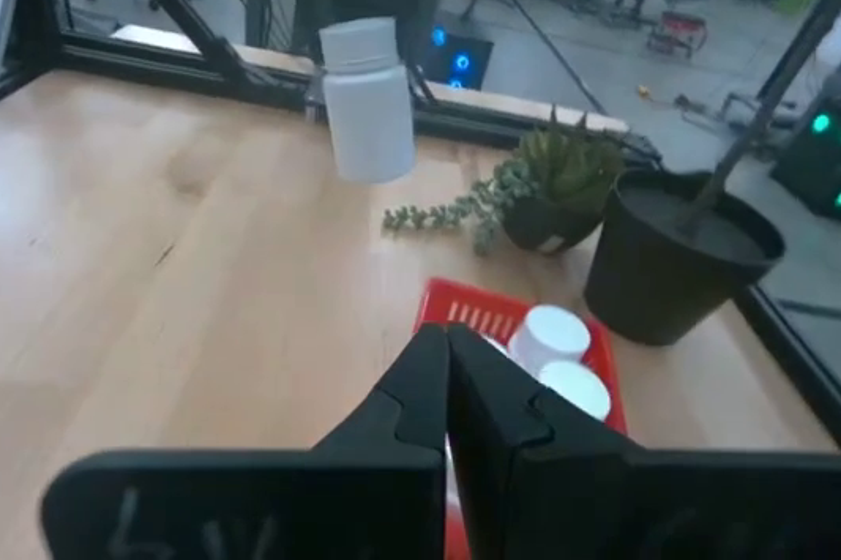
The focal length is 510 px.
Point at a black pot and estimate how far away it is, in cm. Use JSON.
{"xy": [665, 278], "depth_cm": 34.5}
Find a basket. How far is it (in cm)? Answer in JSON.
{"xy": [458, 302], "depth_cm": 31.8}
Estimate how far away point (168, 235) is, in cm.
38.8
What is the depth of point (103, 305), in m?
0.325
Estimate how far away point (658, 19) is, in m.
4.870
